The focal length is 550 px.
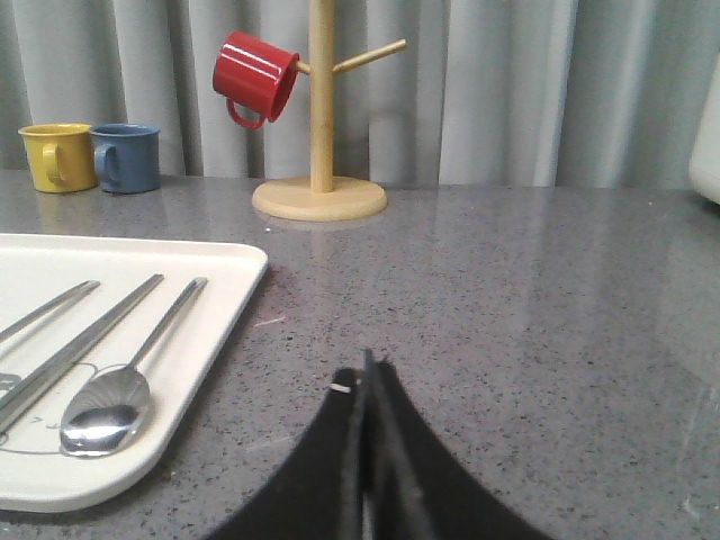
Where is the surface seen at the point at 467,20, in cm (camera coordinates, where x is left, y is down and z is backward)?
(-12.4, -26.4, -62.3)

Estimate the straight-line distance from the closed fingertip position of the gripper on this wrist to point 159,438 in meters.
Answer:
0.152

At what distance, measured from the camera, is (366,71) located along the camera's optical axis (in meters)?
0.664

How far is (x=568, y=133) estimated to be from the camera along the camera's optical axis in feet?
2.262

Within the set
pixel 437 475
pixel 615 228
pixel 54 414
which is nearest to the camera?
pixel 437 475

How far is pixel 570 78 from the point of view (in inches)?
26.27

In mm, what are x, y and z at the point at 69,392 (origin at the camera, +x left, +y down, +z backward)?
(145, 68, -283)

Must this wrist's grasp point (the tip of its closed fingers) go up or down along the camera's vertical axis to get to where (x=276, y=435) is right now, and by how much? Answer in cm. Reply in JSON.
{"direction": "down", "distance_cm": 5.0}

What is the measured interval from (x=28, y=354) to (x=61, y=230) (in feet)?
0.737

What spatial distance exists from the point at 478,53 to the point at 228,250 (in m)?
0.384

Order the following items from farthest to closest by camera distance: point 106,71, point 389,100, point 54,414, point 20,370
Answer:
point 106,71
point 389,100
point 20,370
point 54,414

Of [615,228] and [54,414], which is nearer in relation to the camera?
[54,414]

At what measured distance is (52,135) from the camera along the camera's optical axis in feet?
1.974

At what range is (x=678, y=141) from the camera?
2.216 ft

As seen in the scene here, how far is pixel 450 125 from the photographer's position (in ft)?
2.203

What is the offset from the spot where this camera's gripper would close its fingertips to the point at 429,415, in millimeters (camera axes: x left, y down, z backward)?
(-32, 45, -153)

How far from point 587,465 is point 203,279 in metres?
0.279

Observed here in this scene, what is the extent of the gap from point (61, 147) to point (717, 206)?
727 mm

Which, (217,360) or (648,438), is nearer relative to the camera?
(648,438)

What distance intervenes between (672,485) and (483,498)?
20.9 centimetres

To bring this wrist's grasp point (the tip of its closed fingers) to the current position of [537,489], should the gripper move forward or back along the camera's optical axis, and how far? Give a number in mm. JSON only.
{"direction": "forward", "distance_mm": 111}

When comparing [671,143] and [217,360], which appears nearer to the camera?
[217,360]

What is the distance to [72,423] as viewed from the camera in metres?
0.251

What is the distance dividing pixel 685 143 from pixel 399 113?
344 millimetres

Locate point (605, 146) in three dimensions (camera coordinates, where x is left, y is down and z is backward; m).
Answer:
(-0.304, -0.134, -0.680)

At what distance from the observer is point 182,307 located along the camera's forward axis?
36.8 centimetres

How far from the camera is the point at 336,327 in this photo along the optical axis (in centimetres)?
34.8
